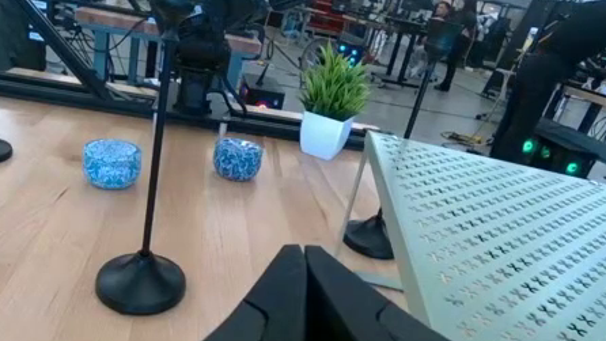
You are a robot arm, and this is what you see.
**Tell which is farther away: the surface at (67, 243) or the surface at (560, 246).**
The surface at (67, 243)

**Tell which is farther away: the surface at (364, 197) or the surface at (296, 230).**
The surface at (364, 197)

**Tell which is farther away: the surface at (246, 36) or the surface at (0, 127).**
The surface at (246, 36)

